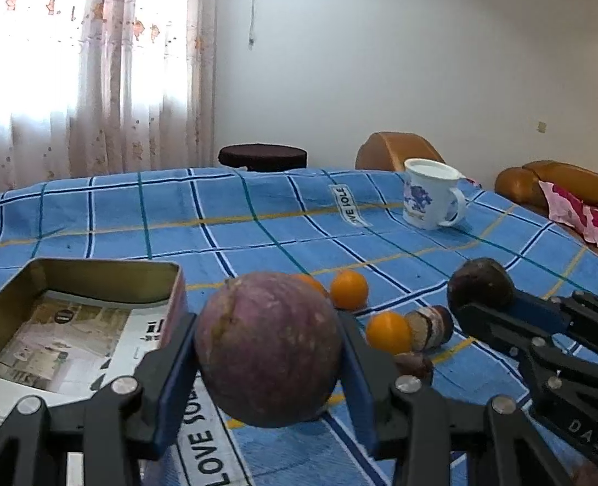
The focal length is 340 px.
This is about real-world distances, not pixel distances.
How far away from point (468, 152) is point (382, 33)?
1.163 m

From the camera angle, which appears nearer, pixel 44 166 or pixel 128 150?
pixel 44 166

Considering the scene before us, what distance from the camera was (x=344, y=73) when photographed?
2.328 meters

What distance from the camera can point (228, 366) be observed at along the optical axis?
0.269 feet

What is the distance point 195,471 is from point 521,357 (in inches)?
6.70

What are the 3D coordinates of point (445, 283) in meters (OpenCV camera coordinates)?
(0.161, 0.044, 0.341)

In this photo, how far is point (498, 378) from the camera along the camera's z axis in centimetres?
21.4

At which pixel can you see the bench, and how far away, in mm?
(263,157), 2106 mm

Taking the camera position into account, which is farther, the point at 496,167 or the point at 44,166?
the point at 496,167

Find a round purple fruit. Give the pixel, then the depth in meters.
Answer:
(270,350), 0.082 meters

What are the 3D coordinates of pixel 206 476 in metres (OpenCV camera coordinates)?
(-0.045, 0.123, 0.140)

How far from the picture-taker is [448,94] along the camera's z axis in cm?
228.1

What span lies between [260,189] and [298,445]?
1.277 feet

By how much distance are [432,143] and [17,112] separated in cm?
265.8

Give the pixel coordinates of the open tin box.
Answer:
(67, 344)

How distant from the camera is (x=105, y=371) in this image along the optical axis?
193 mm

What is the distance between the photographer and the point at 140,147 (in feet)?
5.283

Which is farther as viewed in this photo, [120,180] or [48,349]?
[120,180]

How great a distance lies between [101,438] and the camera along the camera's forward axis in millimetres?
53

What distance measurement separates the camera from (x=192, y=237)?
0.410m
